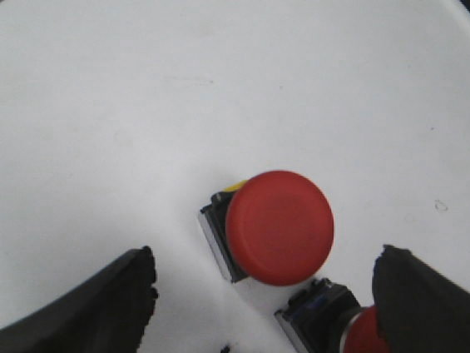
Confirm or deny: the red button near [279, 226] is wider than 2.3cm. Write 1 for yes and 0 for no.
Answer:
1
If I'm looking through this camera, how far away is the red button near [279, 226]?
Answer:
Its depth is about 14cm.
